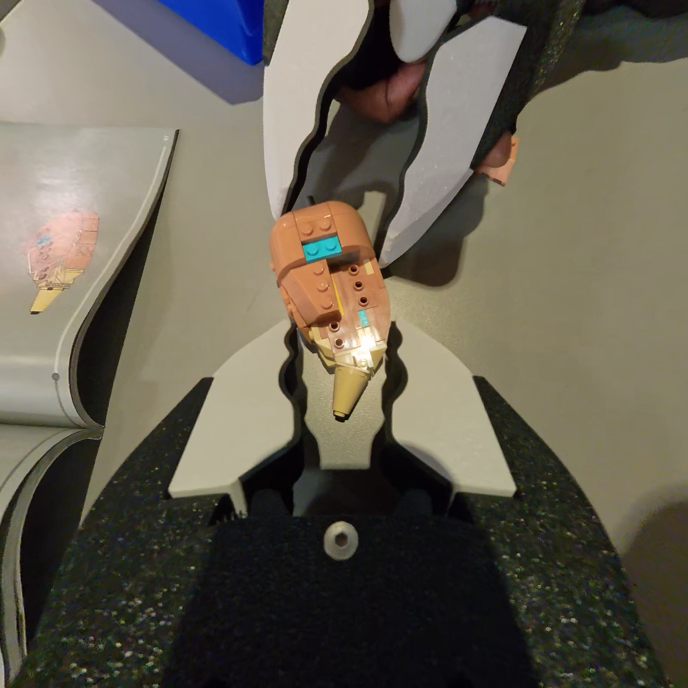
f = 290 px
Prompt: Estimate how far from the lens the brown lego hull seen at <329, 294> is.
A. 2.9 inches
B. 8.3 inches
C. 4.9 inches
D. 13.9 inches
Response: C

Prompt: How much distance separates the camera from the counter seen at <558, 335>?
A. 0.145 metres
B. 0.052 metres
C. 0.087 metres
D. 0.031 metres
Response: A

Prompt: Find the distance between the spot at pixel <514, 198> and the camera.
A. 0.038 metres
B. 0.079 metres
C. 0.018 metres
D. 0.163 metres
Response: D

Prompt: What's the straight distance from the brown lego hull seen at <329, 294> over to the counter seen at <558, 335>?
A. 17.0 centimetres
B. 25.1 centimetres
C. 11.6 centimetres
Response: C

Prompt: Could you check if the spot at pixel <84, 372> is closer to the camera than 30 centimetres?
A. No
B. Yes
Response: B

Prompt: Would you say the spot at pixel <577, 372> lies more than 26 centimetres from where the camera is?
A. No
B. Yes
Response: A

